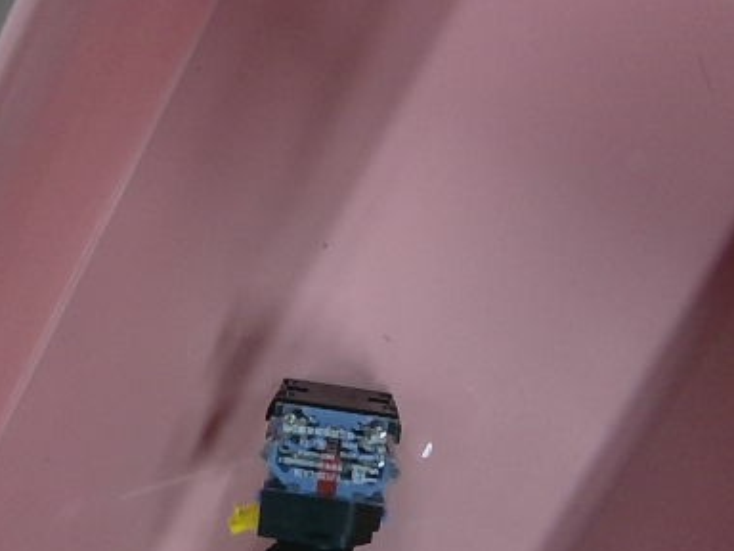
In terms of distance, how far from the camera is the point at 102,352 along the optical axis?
9.97 inches

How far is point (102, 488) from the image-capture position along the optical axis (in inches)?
10.14

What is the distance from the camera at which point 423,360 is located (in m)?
0.259

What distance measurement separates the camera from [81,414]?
0.255 metres

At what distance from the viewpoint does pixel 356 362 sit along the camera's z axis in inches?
10.17

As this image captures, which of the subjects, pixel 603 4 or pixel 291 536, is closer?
pixel 291 536

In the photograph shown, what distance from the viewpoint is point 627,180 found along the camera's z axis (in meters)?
0.257

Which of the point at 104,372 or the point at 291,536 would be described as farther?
the point at 104,372

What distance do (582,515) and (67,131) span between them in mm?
182

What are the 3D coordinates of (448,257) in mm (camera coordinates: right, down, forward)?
(23, -5, 256)

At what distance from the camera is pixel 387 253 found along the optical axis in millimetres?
255

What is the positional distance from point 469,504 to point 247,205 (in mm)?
110

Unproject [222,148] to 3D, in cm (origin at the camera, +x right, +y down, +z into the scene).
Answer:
(-4.1, -3.6, 24.9)

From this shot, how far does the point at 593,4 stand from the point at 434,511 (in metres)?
0.151

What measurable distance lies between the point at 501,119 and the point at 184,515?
147mm

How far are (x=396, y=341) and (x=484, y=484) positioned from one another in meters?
0.051

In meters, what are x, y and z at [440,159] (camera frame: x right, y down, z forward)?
(0.020, -0.032, 0.253)

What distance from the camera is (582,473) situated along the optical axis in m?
0.266

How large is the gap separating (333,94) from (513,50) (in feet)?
0.167

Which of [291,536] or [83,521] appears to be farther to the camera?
[83,521]

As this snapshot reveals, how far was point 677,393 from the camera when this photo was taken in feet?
0.867
